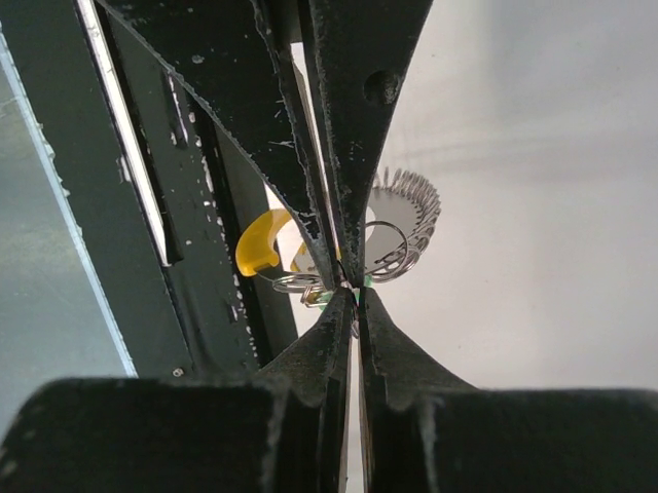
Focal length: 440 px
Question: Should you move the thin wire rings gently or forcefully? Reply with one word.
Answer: Gently

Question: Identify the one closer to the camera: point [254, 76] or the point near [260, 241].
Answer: Point [254, 76]

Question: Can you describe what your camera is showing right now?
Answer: My dark gripper jaws are closed around a bunch of metal rings and wire with a curved yellow piece and a metal coil attached, above a pale surface.

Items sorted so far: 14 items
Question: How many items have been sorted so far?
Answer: So far, 14 items have been sorted.

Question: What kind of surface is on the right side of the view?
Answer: A plain, whitish surface

